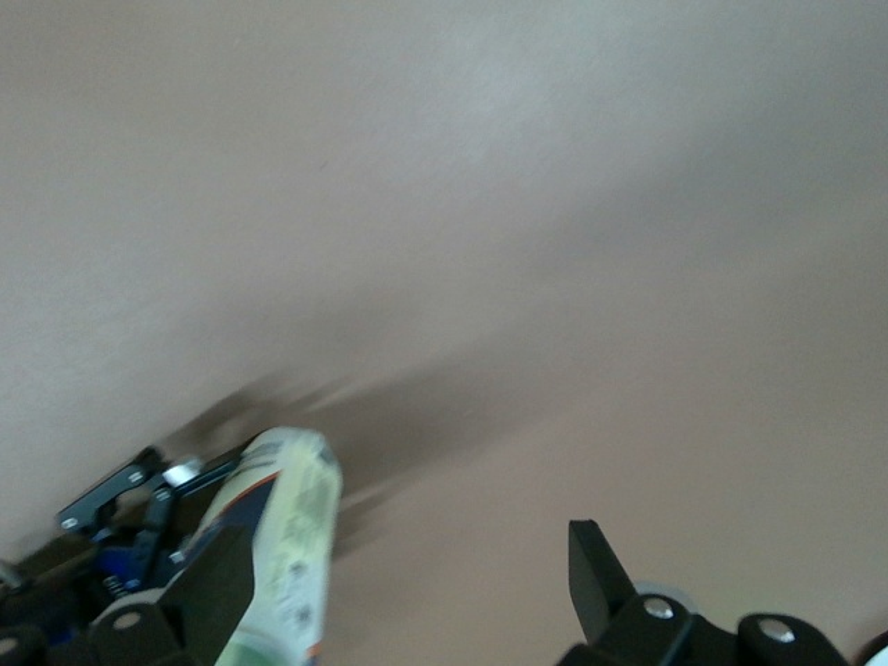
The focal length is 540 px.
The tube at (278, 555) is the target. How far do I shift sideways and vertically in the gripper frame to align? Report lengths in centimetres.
left: 7.2 and down: 6.1
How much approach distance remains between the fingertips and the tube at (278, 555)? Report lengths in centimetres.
9.5
